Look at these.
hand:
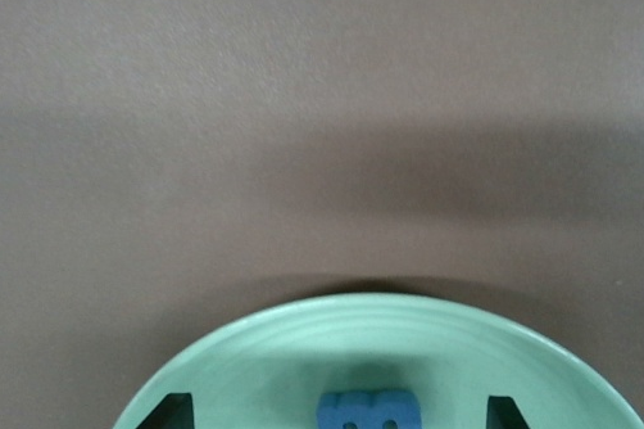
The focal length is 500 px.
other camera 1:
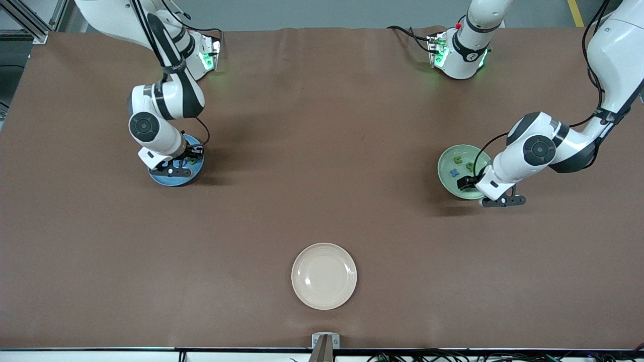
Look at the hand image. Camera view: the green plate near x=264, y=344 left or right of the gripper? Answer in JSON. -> {"estimate": "left"}
